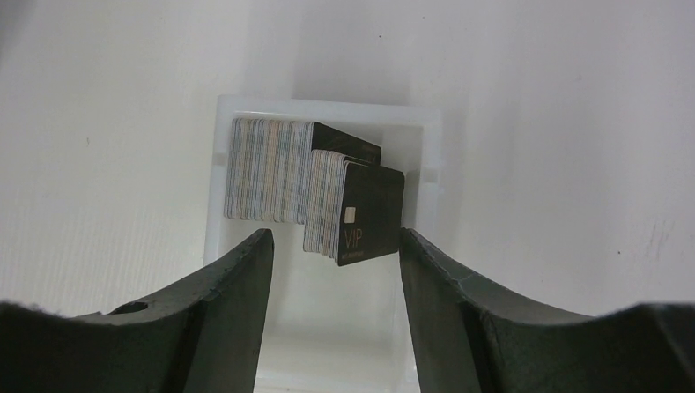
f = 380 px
Is the surface at [236, 35] less than 6 inches away from where the picture was taken? Return a boolean.
=> false
Which object lies further away from the lens, the surface at [331, 210] or the surface at [203, 226]?
=> the surface at [203, 226]
The surface at [163, 60] is how far from the camera?
=> about 11.2 inches
Tell me the distance from the viewpoint to the surface at [431, 132].
=> about 10.8 inches
In this picture, how far from the camera is the surface at [131, 77]?
=> about 11.2 inches
Where along the depth axis is the surface at [502, 215], counting from the camera?
=> about 10.6 inches
